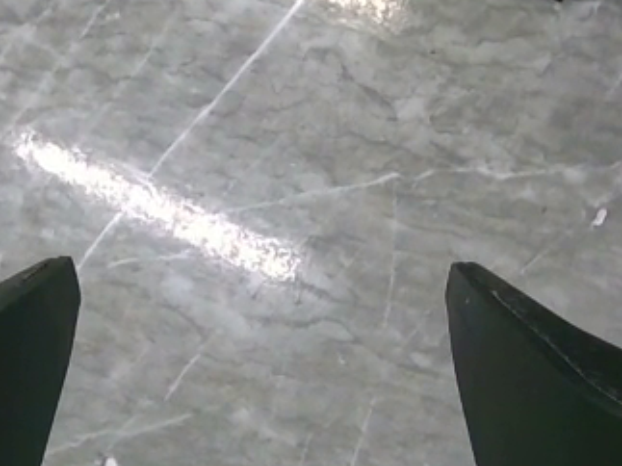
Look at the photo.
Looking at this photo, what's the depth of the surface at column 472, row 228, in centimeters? 32.2 centimeters
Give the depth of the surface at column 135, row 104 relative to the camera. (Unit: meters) 0.359 meters
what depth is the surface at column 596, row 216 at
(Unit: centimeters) 30.8 centimeters
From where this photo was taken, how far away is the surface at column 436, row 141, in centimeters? 32.1 centimeters
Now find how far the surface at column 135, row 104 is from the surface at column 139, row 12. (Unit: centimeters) 4.4 centimeters
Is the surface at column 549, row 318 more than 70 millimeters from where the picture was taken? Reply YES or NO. YES
